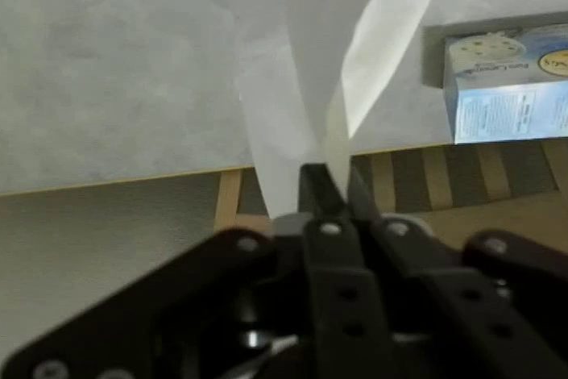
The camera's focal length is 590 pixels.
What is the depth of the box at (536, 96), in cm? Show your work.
Physical size ≈ 10.0 cm
Edges: (531, 27), (539, 138)
Size in pixels = √((539 - 531)² + (138 - 27)²) = 111 px
Depth = focal length · physical size / size in pixels = 590 · 10.0 / 111 = 53.2 cm
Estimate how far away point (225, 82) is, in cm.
64.3
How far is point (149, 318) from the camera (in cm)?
9.7
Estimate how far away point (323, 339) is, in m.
0.086
